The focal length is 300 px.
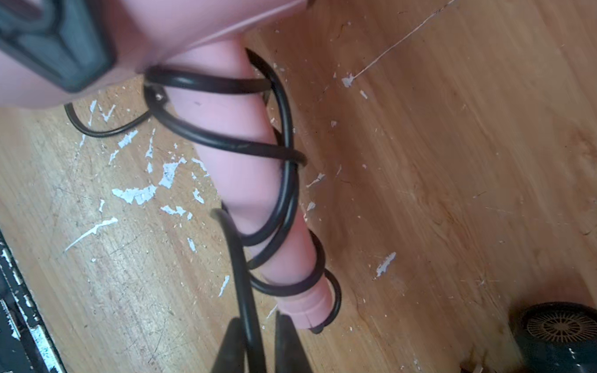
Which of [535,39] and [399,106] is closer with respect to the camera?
[399,106]

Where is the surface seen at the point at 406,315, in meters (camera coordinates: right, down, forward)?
(0.102, 0.116, 0.314)

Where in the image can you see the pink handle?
(236, 162)

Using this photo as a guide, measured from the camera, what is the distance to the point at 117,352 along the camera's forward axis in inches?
9.88

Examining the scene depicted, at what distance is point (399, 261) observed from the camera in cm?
31.3

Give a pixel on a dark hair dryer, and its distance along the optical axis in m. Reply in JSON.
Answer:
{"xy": [579, 354], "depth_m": 0.284}

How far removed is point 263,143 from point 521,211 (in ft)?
1.11

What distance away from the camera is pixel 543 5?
36.0 centimetres

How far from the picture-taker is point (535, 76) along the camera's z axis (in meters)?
0.35

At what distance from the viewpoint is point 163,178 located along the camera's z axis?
0.26 meters

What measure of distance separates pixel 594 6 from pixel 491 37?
0.14 m

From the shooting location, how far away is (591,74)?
1.218ft

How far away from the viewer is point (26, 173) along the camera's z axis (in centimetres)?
23.3

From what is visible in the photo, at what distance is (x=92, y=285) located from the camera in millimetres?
246

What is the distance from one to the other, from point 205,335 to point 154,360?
47 millimetres

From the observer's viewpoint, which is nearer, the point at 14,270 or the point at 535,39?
the point at 14,270

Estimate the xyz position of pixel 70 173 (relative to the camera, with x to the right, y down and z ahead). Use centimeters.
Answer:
(-20.5, -1.1, 24.1)

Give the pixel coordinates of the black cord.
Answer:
(240,273)

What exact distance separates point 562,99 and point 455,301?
0.788 feet

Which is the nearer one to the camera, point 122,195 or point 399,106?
point 122,195
